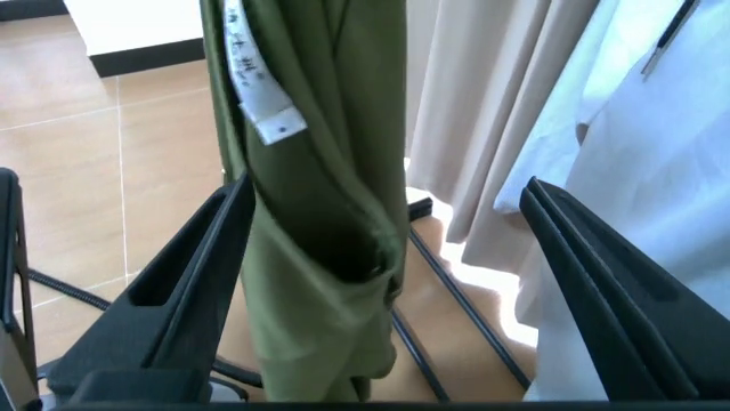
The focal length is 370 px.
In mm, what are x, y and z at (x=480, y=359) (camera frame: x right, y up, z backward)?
(233, -305, -737)

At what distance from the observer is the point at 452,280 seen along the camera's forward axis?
84.8 centimetres

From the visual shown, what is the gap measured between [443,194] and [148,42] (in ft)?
4.820

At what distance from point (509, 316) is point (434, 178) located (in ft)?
1.127

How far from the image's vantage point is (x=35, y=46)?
5.486ft

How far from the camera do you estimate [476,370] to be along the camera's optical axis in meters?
0.723

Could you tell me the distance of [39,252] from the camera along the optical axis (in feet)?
3.058

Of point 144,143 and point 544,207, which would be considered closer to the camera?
point 544,207

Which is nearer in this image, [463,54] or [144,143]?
[463,54]

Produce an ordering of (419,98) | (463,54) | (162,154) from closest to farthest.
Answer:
(463,54), (419,98), (162,154)

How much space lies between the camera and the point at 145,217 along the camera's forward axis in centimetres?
101.9

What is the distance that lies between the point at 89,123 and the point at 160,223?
2.028ft

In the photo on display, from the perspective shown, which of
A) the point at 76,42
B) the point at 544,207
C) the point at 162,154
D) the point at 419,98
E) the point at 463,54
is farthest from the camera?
the point at 76,42

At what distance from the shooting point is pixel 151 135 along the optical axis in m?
1.264

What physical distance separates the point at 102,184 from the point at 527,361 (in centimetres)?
123.5

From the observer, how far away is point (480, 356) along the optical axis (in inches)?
29.09

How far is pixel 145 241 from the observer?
37.95 inches

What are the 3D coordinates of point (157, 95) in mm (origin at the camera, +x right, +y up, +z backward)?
(-805, 434, -1433)

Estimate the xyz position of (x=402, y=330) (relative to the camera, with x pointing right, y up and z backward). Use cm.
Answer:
(7.9, -25.9, -77.5)

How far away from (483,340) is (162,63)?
167.1 centimetres

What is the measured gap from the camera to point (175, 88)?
1466mm

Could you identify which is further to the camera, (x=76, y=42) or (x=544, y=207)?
(x=76, y=42)

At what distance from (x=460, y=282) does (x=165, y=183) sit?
0.893 metres
